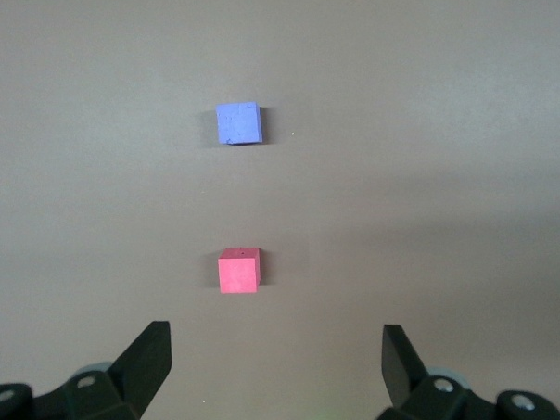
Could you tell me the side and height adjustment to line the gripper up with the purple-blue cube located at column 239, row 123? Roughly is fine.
82 mm left, 157 mm up
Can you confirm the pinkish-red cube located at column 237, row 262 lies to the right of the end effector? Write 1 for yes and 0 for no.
0
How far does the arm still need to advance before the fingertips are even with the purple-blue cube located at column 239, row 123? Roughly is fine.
397 mm
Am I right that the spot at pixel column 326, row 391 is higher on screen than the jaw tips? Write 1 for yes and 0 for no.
0
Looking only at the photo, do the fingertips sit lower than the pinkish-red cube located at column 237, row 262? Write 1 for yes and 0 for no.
1
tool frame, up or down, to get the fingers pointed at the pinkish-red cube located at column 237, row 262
down
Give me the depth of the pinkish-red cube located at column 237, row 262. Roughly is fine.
582 mm
